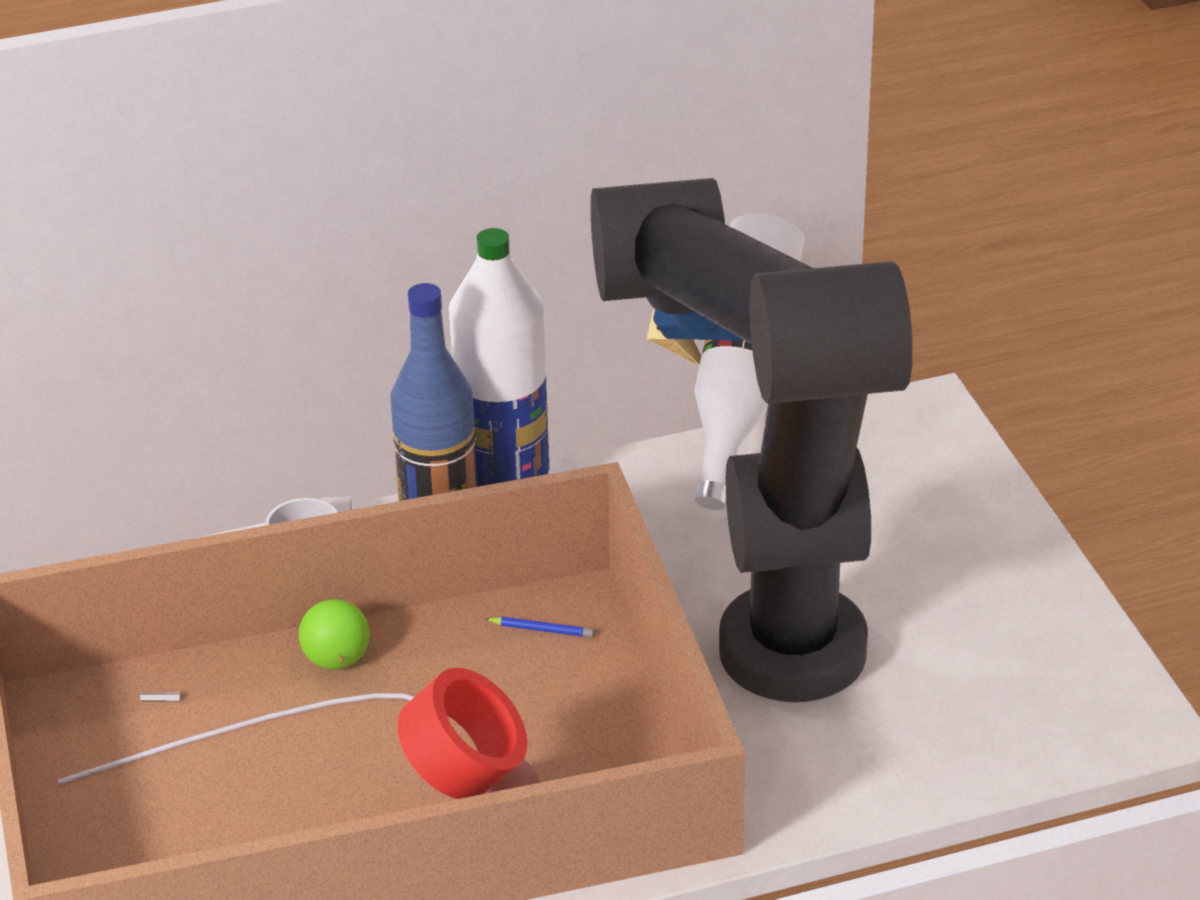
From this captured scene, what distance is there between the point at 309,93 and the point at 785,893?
115.0 centimetres

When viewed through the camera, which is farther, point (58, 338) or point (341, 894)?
point (58, 338)

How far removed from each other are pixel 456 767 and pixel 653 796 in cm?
16.6

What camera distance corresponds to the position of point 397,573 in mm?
2667

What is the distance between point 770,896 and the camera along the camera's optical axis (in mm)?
3392

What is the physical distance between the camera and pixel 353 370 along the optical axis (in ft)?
10.081

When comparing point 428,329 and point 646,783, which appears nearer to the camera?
point 646,783

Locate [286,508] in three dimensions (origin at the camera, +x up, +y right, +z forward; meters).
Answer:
(-0.055, -0.294, 2.700)

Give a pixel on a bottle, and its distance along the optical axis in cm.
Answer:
(431,408), 261.6 cm

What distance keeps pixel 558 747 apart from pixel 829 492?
1.123 ft

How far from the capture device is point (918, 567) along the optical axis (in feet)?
8.956

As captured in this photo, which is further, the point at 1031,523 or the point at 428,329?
the point at 1031,523

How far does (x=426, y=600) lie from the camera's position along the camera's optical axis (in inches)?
106.15

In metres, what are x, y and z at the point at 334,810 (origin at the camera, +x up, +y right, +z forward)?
(-0.312, -0.230, 2.488)

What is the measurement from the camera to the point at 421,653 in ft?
8.673

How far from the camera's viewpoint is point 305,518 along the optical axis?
2.616m

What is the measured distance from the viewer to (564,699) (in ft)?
8.504

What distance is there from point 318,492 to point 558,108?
519 mm
